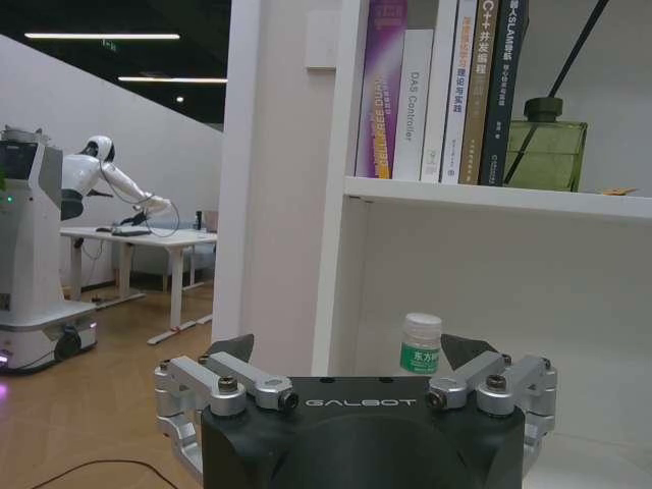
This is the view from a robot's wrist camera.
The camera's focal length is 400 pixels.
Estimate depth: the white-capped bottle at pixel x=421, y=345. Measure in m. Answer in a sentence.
The white-capped bottle at pixel x=421, y=345 has a depth from the camera of 0.42m.

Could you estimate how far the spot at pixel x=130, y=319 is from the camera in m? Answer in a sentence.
The distance from the camera to the spot at pixel x=130, y=319 is 3.25m.

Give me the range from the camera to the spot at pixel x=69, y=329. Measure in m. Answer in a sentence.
The range from the camera to the spot at pixel x=69, y=329 is 2.36m.

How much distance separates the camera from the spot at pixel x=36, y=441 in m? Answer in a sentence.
Along the camera's viewing axis, the spot at pixel x=36, y=441 is 1.64m out.

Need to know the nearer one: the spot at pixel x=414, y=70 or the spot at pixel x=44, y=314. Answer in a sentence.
In the depth comparison of the spot at pixel x=414, y=70 and the spot at pixel x=44, y=314, the closer one is the spot at pixel x=414, y=70.

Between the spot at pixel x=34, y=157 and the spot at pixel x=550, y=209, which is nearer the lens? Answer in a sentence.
The nearer to the camera, of the spot at pixel x=550, y=209 and the spot at pixel x=34, y=157, is the spot at pixel x=550, y=209.

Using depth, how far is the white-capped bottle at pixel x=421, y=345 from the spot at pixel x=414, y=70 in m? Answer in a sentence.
The direct distance between the white-capped bottle at pixel x=421, y=345 and the spot at pixel x=414, y=70 works out to 0.30m.

